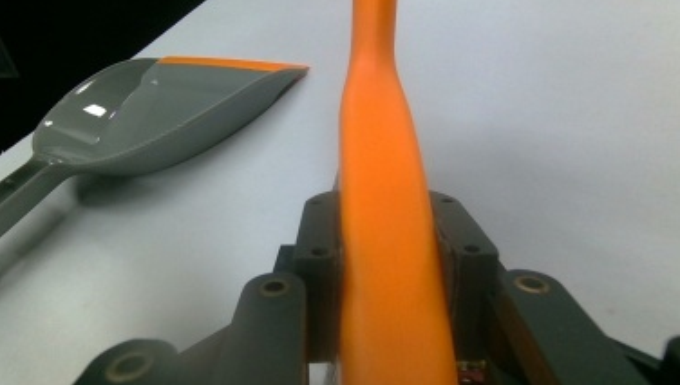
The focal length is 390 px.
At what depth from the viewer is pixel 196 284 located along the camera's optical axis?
0.182 m

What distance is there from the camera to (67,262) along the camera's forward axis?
224mm

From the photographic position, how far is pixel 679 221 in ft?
0.427

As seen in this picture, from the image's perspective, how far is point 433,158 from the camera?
186mm

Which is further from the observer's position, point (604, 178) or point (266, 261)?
point (266, 261)

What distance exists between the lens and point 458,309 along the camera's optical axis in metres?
0.076

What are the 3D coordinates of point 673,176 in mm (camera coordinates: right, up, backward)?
(122, 6, -141)

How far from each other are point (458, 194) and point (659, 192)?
0.230 ft

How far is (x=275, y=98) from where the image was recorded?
0.874ft

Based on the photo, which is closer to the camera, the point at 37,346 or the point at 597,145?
the point at 597,145

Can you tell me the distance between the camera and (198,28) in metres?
0.410

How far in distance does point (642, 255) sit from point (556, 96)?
89 millimetres

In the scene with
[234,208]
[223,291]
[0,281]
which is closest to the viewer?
[223,291]

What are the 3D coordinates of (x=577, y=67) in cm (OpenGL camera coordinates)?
(11.8, 6.2, -19.3)

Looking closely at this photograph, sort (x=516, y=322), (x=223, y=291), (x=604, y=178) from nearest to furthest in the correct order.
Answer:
(x=516, y=322) → (x=604, y=178) → (x=223, y=291)

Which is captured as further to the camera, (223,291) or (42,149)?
(42,149)

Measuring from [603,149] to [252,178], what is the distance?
0.168 metres

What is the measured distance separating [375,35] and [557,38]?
0.498 ft

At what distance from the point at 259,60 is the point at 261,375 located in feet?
0.982

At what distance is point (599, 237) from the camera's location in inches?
5.33

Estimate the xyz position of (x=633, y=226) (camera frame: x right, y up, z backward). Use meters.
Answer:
(0.101, -0.012, -0.134)

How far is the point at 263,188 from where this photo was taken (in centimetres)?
21.1

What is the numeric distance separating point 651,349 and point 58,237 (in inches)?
11.65
